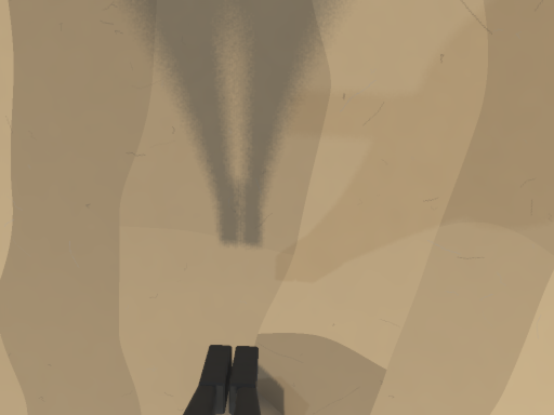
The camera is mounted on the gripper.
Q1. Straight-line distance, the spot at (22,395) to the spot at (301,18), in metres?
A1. 0.184

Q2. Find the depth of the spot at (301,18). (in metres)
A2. 0.102

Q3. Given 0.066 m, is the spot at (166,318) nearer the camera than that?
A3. nope

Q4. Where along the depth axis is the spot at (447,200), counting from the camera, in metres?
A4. 0.117

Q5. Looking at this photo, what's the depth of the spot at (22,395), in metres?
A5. 0.151

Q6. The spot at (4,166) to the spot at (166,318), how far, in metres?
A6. 0.077

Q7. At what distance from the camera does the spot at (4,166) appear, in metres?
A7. 0.119

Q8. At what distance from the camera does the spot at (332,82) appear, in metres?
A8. 0.107

